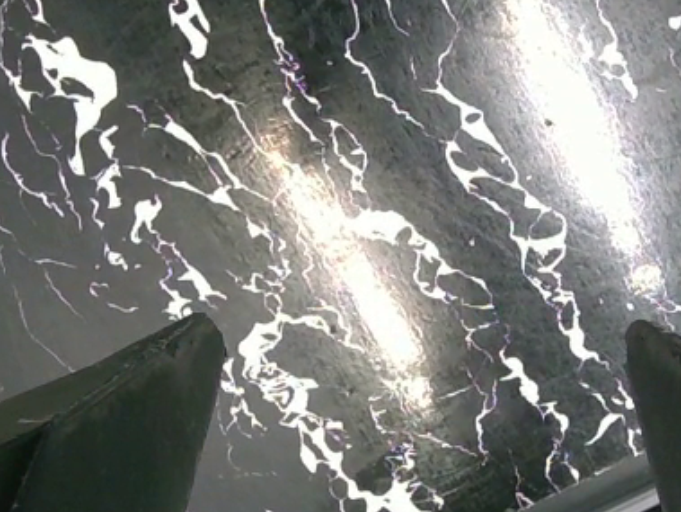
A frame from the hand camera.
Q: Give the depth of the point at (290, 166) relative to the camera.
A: ~314mm
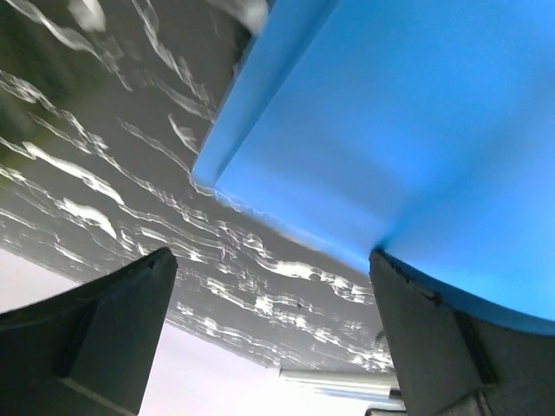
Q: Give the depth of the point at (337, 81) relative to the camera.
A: ~89mm
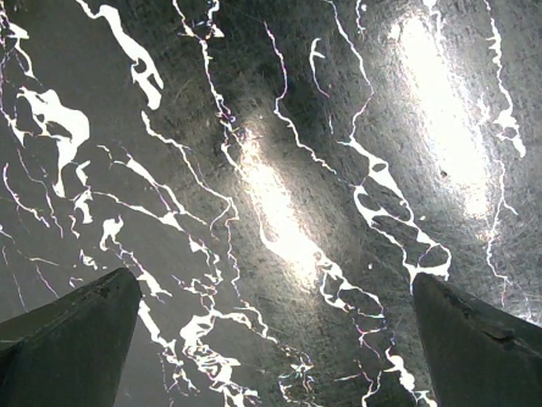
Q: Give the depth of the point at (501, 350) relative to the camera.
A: ~90mm
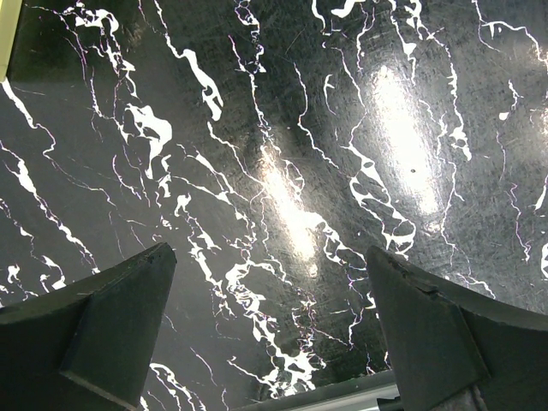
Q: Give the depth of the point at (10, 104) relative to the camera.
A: ~259mm
